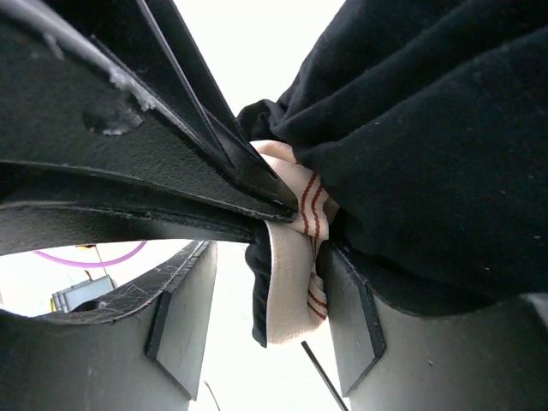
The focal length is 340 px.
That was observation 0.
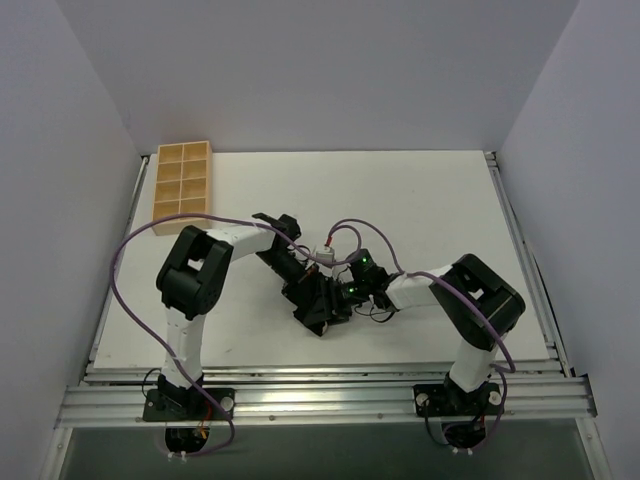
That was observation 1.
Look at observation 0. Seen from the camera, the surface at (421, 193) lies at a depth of 8 cm.
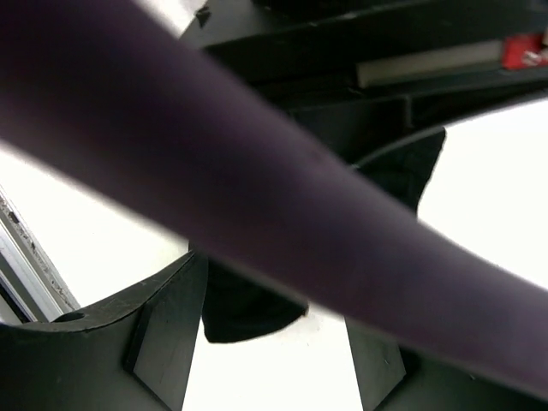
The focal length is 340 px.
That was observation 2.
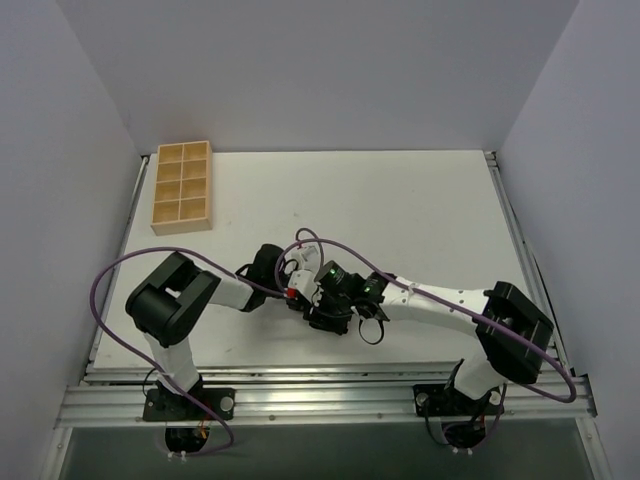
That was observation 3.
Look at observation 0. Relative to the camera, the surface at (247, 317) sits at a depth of 31 cm.
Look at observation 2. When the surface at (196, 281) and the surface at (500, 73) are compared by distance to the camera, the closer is the surface at (500, 73).
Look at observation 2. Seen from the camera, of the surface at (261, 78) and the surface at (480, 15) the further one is the surface at (261, 78).
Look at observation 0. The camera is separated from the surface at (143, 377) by 6 cm.
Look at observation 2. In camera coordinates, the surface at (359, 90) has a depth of 8 cm.
